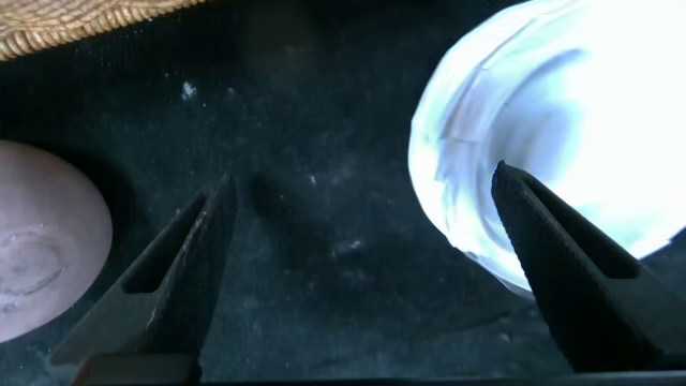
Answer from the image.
> Depth of the pale mauve ball at column 43, row 247 from the viewer? [centimetres] Return JSON.
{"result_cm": 10.7}
> Depth of the white dish at column 557, row 139 from the viewer? [centimetres] Return JSON.
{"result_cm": 12.7}
> Depth of the point at column 598, row 298 from the viewer? [centimetres] Return JSON.
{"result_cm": 7.0}
> Depth of the point at column 136, row 121 from the viewer? [centimetres] Return JSON.
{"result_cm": 13.0}
> Depth of the point at column 370, row 208 from the viewer? [centimetres] Return JSON.
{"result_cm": 14.7}
